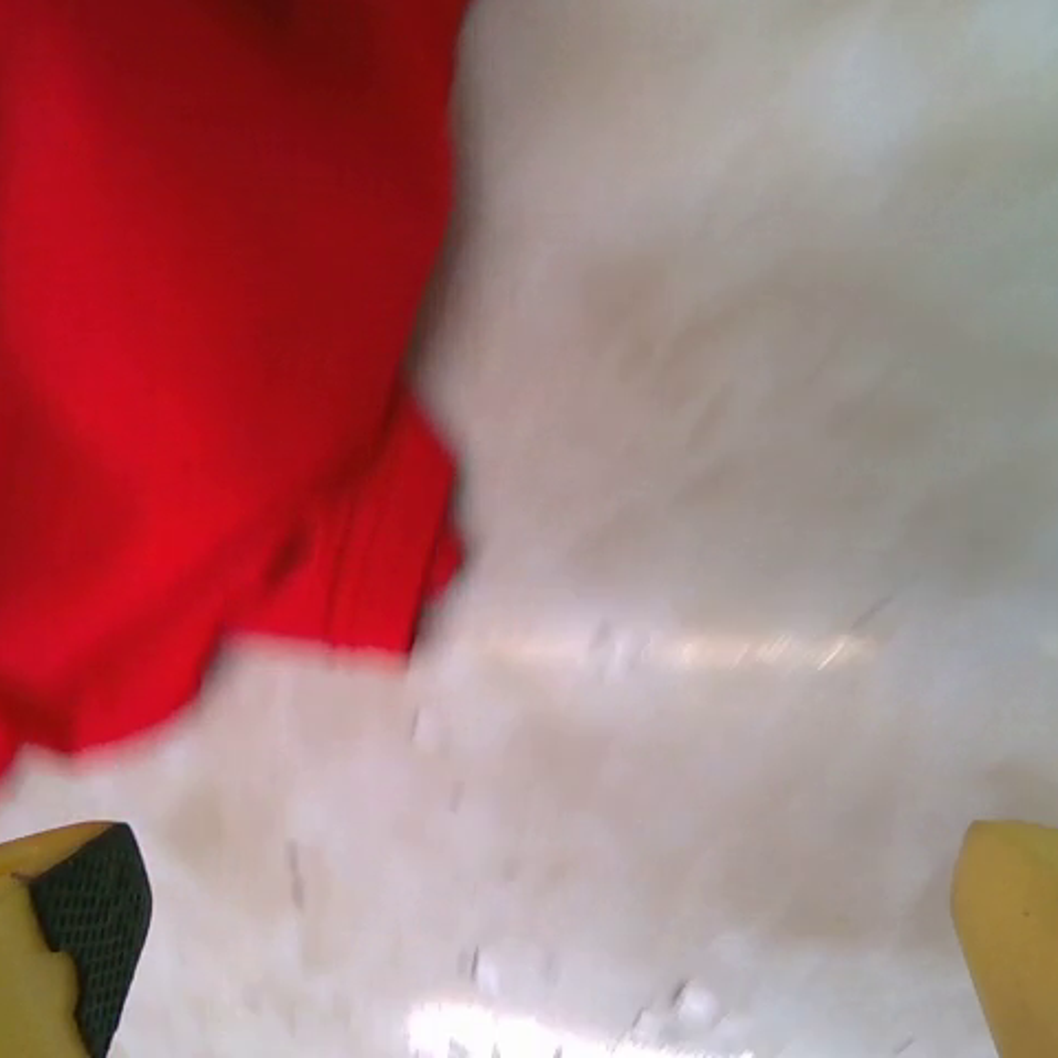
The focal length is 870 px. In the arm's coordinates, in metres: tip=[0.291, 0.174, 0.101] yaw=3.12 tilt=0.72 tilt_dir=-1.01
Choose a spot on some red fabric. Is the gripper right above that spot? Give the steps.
Red fabric: at (139, 230)
Spot straight below the gripper: (741, 769)
Offset right in the image ≈ -0.095 m
Offset up in the image ≈ 0.103 m
Image right, in the arm's axes = (cos(yaw), sin(yaw)) = (cos(3.12), sin(3.12)) = (-1.000, 0.022)
Image up, in the arm's axes = (-sin(yaw), cos(yaw)) = (-0.022, -1.000)
Move = offset right × image right + offset up × image up = -0.095 × (-1.000, 0.022) + 0.103 × (-0.022, -1.000) = (0.093, -0.105) m
New position = tip + move = (0.291, 0.174) + (0.093, -0.105) = (0.384, 0.069) m
Length of the move = √(0.093² + (-0.105)²) = 0.140 m
Lined up (within 0.02 m)? 0.140 ≥ 0.02, so no
